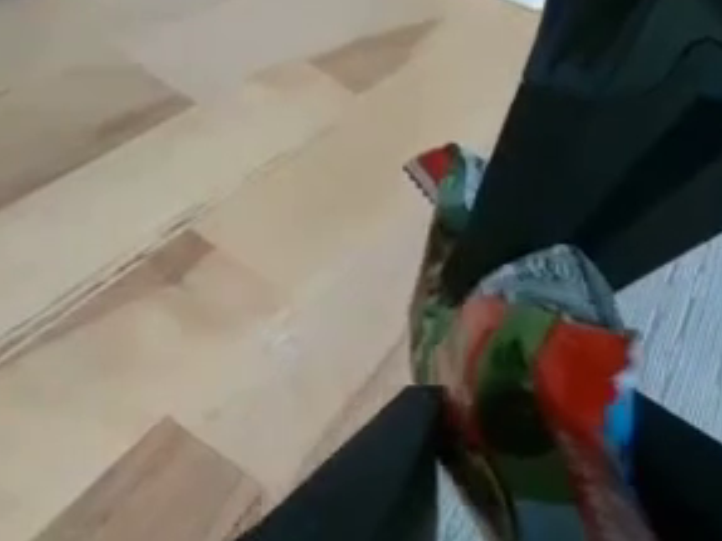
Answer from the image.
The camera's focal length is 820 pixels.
d(point <554, 81>, the red crimp at <496, 388>): 44 mm.
direct distance point <36, 371>–point <28, 522>: 45 mm.
shallower of the red crimp at <496, 388> and point <220, 129>: The red crimp at <496, 388>.
distance camera to point <28, 522>: 203 mm.
point <36, 371> or point <373, 255> nearer camera: Point <36, 371>.
lens-to-point <554, 81> distance: 106 mm.
depth at point <245, 303>: 274 mm.
point <310, 61> camera depth: 386 mm.
